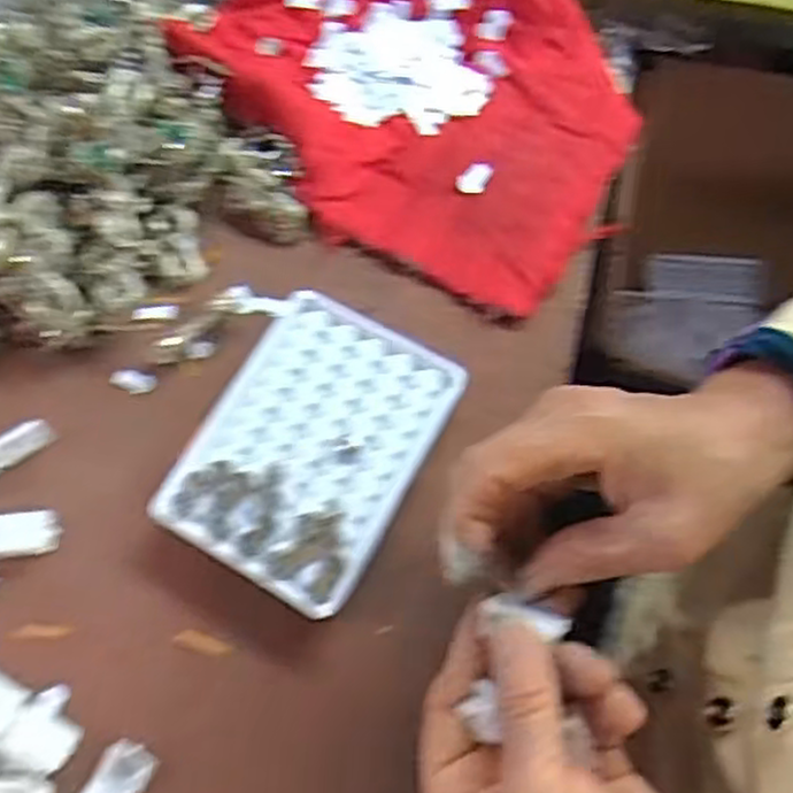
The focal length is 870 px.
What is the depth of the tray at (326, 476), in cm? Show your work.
Endpoints: (387, 327), (238, 575)
Actual size ~ 13.9 cm
Size in the image = sqrt((387 - 238)**2 + (575 - 327)**2) = 289 px
Depth = focal length * actual size / size in the image = 870 * 13.9 / 289 = 41.8 cm
